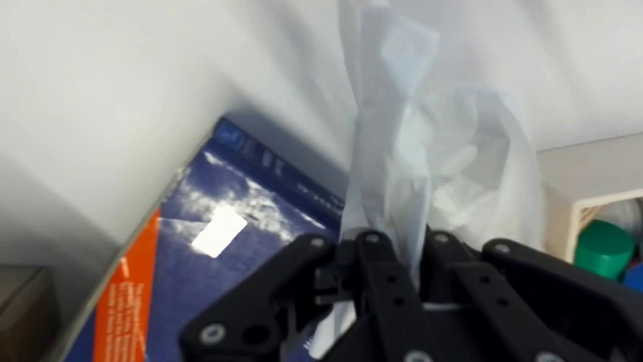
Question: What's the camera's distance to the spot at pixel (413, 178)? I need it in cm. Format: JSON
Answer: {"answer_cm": 13.6}

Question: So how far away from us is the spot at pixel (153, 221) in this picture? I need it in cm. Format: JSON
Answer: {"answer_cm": 16.7}

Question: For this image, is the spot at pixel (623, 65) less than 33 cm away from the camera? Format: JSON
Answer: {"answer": true}

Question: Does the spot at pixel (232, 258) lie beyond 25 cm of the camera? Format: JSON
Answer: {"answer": false}

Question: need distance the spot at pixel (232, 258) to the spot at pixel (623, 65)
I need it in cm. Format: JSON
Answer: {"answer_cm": 25.3}

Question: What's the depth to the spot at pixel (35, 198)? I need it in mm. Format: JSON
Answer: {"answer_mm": 213}

